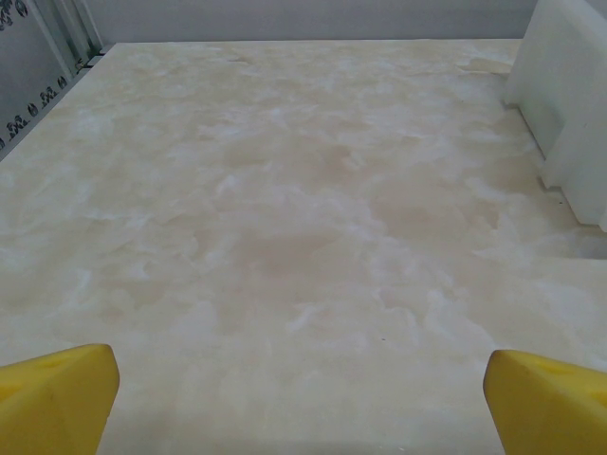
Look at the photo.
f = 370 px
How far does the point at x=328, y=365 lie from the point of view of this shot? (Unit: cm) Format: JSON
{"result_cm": 15.7}
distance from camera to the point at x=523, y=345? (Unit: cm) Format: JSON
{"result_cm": 15.8}
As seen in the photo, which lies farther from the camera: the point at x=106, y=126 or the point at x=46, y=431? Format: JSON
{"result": "point at x=106, y=126"}
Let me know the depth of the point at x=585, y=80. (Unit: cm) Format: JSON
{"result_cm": 18.9}
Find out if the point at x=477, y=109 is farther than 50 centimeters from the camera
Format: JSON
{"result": false}
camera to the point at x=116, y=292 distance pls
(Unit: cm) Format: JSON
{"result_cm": 18.8}
